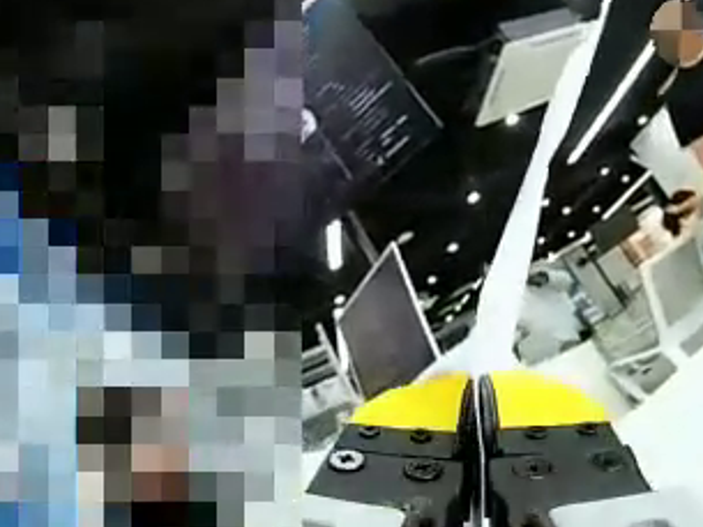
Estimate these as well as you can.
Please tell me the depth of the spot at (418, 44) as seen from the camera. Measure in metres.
Looks like 2.910m.
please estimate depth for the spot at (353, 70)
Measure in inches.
Roughly 30.4in from the viewpoint.
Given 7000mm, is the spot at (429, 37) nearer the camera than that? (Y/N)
Y
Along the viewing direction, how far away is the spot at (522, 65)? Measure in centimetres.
293.6cm.
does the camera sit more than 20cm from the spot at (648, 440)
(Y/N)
Y
